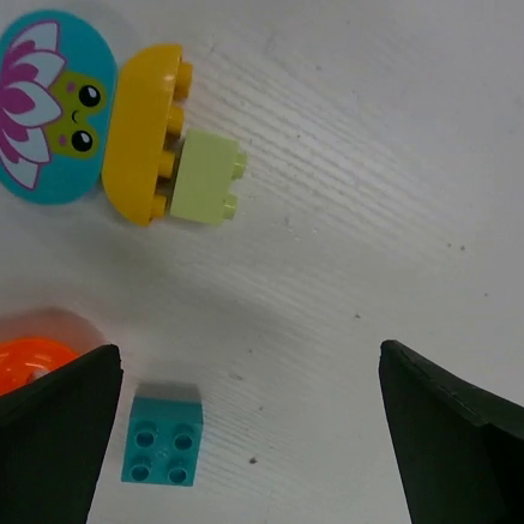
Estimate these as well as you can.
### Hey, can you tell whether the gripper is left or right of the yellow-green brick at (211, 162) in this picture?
right

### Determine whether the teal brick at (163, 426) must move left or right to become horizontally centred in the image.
right

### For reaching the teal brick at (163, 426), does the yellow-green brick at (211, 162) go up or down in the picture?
down

